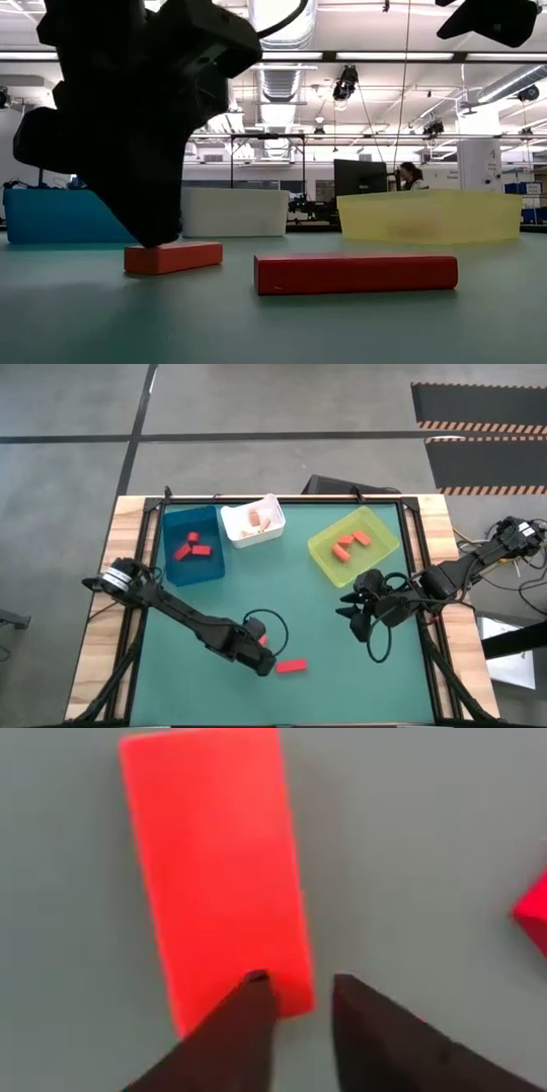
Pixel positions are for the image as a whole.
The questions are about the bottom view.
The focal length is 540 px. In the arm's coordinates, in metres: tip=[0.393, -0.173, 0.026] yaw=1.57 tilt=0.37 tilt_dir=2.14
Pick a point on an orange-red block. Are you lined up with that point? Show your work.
Orange-red block: at (218, 865)
Spot straight below the gripper: (299, 992)
Gap right in the image ~ -0.016 m
Gap up in the image ~ 0.026 m
Image right, in the arm's axes = (cos(yaw), sin(yaw)) = (cos(1.57), sin(1.57)) = (0.001, 1.000)
Image up, in the arm's axes = (-sin(yaw), cos(yaw)) = (-1.000, 0.001)
Move = gap right * image right + gap up * image up = -0.016 * (0.001, 1.000) + 0.026 * (-1.000, 0.001) = (-0.026, -0.016) m
Target = tip + move = (0.393, -0.173) + (-0.026, -0.016) = (0.367, -0.189) m
Length of the move = sqrt((-0.026)**2 + (-0.016)**2) = 0.031 m
Lined up (within 0.02 m)? 0.031 >= 0.02, so no
